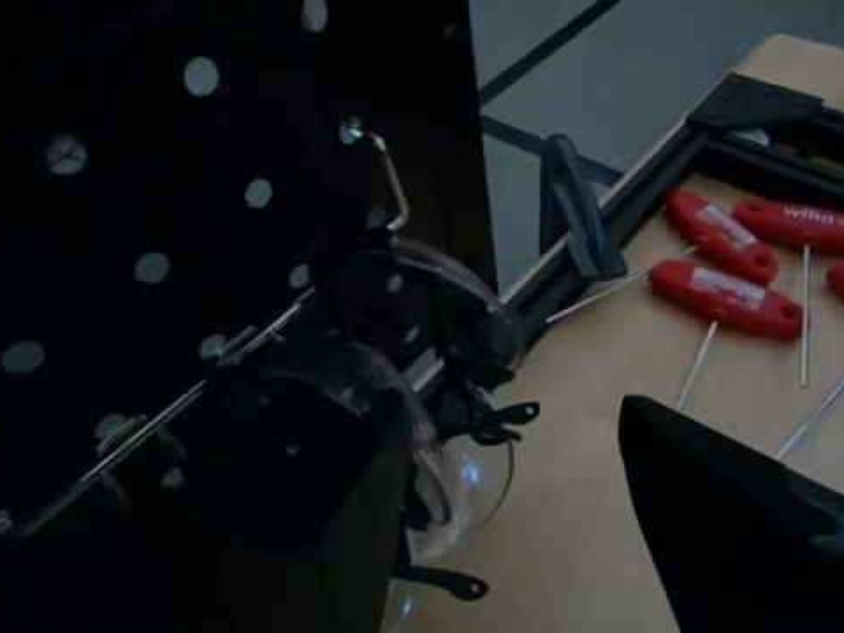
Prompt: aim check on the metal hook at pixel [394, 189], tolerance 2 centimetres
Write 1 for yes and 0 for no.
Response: 0

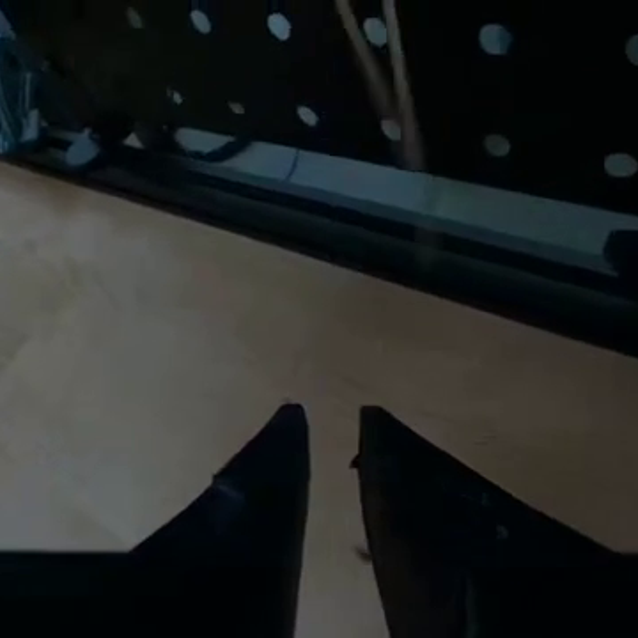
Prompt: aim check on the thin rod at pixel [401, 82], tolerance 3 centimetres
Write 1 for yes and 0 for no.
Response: 0

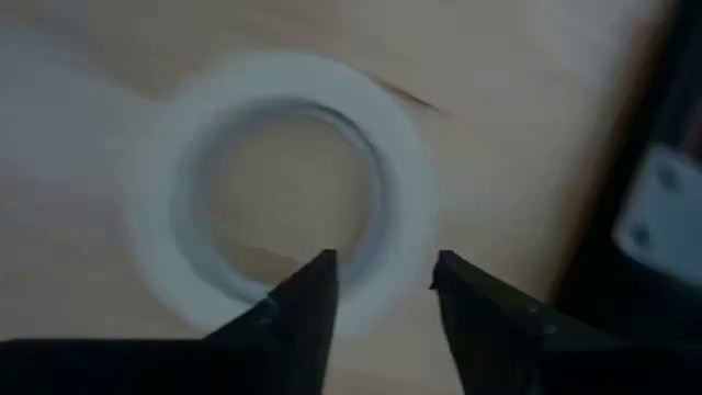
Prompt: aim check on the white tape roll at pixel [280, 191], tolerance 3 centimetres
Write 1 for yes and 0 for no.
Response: 0

